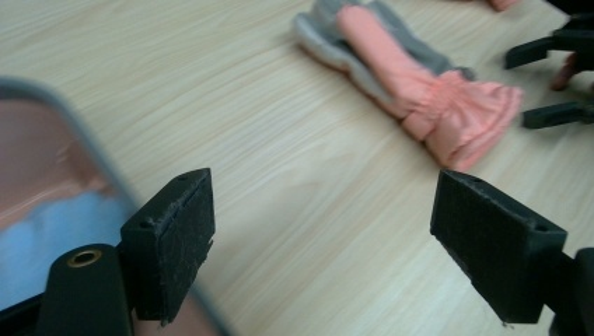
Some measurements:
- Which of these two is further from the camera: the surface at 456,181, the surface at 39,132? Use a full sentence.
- Of the surface at 456,181 and the surface at 39,132, the one farther from the camera is the surface at 39,132.
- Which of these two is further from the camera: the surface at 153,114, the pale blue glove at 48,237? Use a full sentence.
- Of the surface at 153,114 and the pale blue glove at 48,237, the one farther from the camera is the surface at 153,114.
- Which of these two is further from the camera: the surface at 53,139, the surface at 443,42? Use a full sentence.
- Of the surface at 53,139 and the surface at 443,42, the one farther from the camera is the surface at 443,42.
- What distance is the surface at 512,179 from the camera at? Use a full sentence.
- From where the picture was taken, the surface at 512,179 is about 27.1 centimetres away.
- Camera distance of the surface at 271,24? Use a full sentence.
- The surface at 271,24 sits 31.1 centimetres from the camera.
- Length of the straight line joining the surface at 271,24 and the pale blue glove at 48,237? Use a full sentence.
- The real-world distance between the surface at 271,24 and the pale blue glove at 48,237 is approximately 26.1 centimetres.
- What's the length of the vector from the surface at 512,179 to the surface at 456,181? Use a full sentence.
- The surface at 456,181 lies at a distance from the surface at 512,179 of about 23.7 centimetres.
